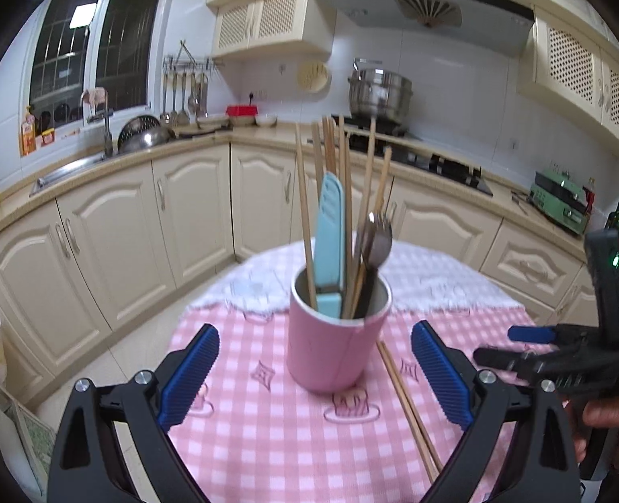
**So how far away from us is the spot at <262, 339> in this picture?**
264 millimeters.

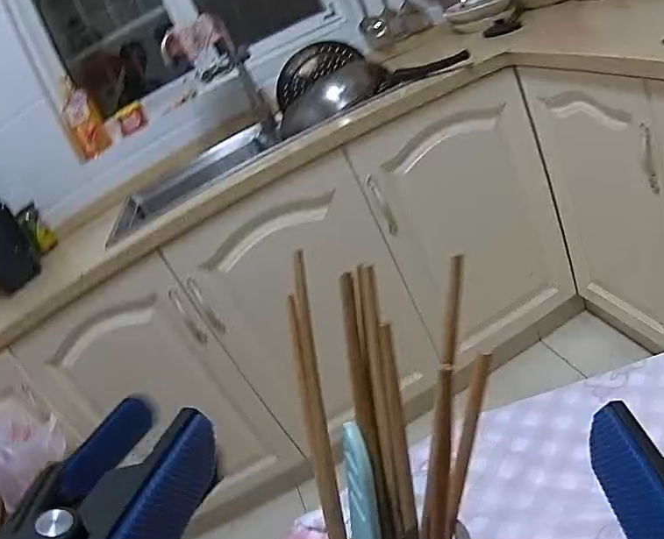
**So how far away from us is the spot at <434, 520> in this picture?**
183 millimeters.

